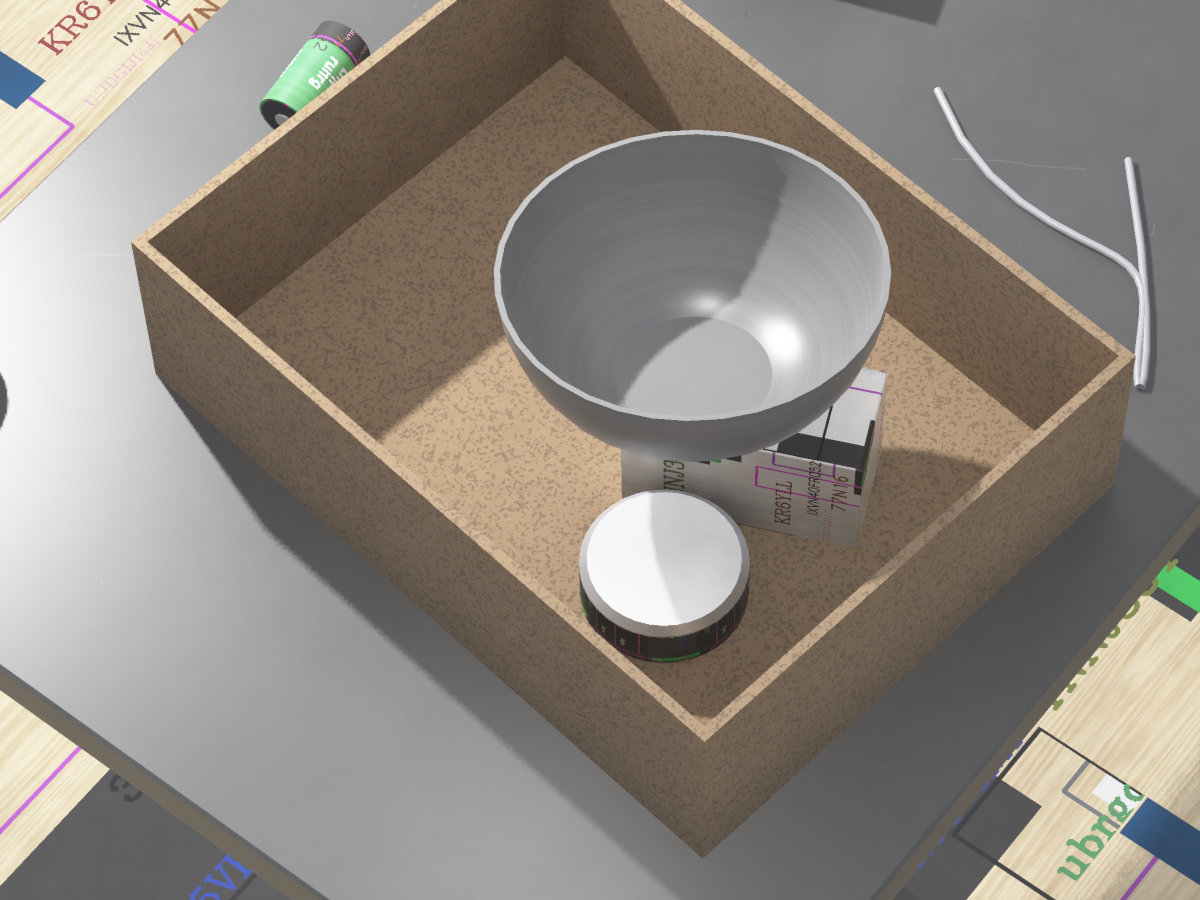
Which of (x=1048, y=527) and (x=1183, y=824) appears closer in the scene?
(x=1048, y=527)

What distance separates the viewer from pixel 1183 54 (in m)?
2.323

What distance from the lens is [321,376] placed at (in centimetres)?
221.5

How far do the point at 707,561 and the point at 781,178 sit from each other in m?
0.194

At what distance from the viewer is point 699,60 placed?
2.209 m

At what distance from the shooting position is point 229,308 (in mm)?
2224

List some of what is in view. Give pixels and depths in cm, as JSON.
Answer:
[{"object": "can", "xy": [664, 576], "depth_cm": 210.8}, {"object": "bowl", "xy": [692, 292], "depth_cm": 214.3}]

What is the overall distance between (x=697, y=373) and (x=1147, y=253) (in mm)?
287

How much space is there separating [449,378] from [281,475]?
0.106 m

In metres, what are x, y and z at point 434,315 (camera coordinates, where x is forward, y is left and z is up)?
(2.235, 0.087, 0.071)

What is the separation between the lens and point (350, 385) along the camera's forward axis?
2.212 metres

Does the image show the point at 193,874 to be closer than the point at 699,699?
No

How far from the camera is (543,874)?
81.25 inches

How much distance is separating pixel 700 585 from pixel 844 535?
0.289ft

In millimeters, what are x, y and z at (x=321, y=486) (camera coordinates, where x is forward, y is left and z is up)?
(2139, 140, -18)

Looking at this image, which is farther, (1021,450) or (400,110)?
(400,110)

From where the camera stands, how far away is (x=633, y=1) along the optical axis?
7.291ft

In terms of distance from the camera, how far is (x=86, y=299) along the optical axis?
2247 millimetres
